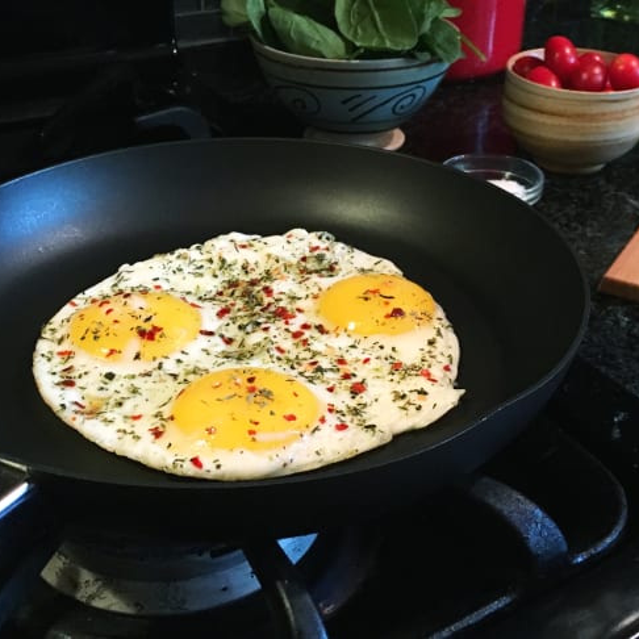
The actual distance between the white patterned bowl at [349, 91] and the egg yolk at [245, 409] is close to 0.293 m.
The white patterned bowl at [349, 91] is more remote from the camera than the fried egg at [249, 355] by 0.174 m.
The z-distance from the camera to the surface at [108, 504] is 0.495 m.
Of the surface at [86, 437] and the surface at [13, 230], nearest the camera position is the surface at [86, 437].
Relative to the camera, the egg yolk at [245, 409] sits at a depth of 0.595 m.
The camera is separated from the surface at [364, 41] by 0.821 m.
distance from the surface at [86, 437] to the fried egg at [249, 355] is roughly 0.090 m
As the crow flies, the surface at [364, 41] to the surface at [108, 504] is 0.408 m.
